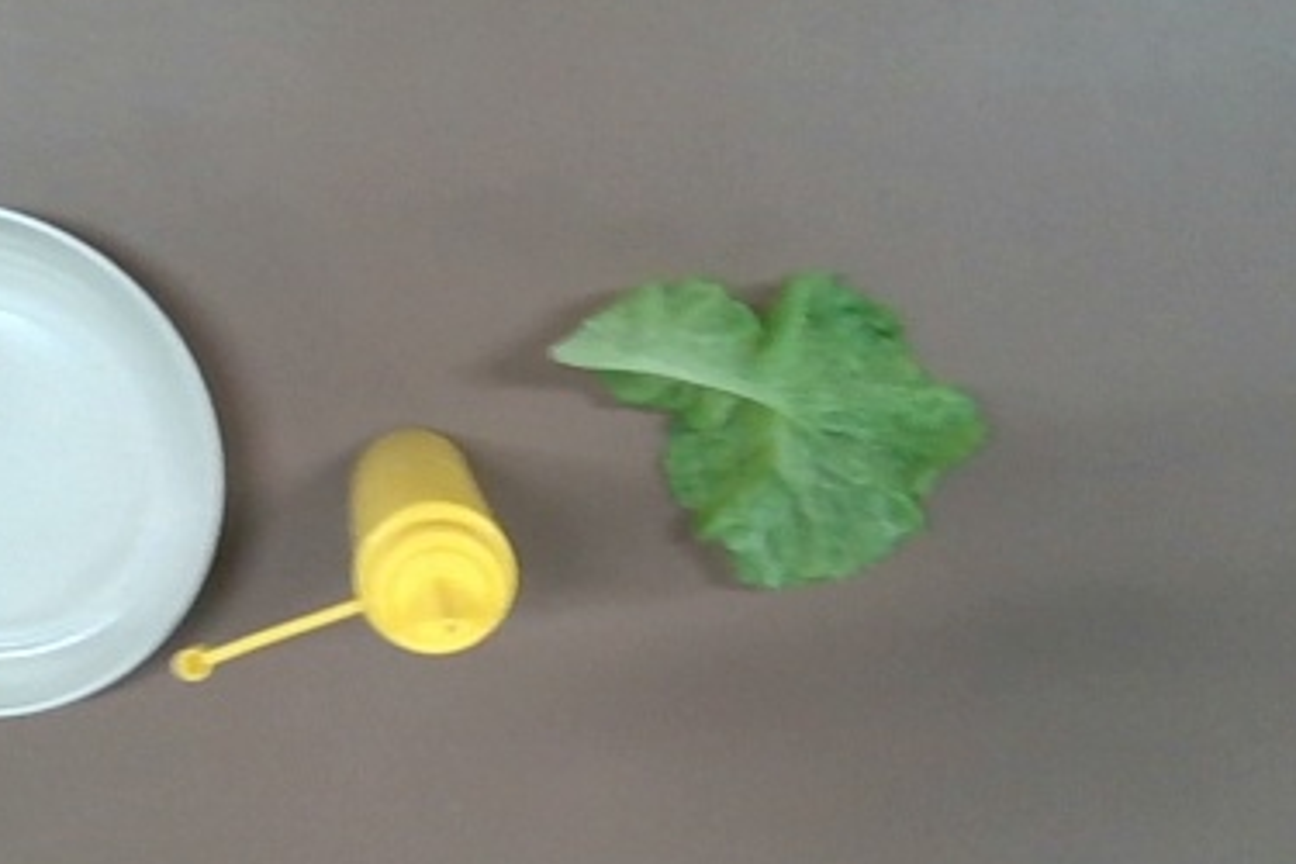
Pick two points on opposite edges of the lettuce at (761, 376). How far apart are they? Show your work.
Real size: about 13.8 cm
Edge pixels: (684, 281), (897, 545)
Size in the image = sqrt((897 - 684)^2 + (545 - 281)^2) = 339 px
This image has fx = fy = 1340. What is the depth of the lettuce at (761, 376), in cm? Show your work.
Depth = focal length * real size / size in the image = 1340 * 13.8 / 339 = 54.5 cm
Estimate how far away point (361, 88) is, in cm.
49.3
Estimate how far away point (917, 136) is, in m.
0.505
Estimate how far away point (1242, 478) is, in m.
0.547
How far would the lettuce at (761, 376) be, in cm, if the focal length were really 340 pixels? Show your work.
Depth = focal length * real size / size in the image = 340 * 13.8 / 339 = 13.8 cm
